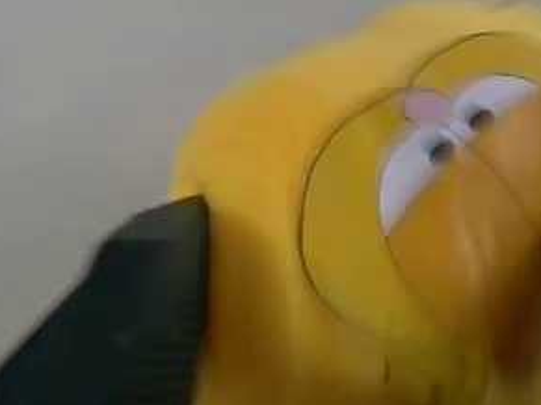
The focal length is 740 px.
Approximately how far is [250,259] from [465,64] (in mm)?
43

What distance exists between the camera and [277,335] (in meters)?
0.10

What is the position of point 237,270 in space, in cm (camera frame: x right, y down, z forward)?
(-0.4, 0.9, 9.9)

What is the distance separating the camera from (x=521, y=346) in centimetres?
9.7

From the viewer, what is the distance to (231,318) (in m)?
0.10

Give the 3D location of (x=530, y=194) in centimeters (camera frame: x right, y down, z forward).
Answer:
(3.7, -0.1, 10.0)

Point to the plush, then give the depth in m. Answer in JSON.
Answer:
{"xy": [402, 270], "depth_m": 0.093}

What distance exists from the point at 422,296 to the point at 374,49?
0.139ft

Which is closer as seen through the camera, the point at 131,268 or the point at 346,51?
the point at 131,268

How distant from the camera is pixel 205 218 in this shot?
4.02 inches

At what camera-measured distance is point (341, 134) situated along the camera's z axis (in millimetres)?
100

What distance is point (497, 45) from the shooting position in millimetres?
111

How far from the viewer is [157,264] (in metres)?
0.08

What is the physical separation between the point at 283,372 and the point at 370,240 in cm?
2.0

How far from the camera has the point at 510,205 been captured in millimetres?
97
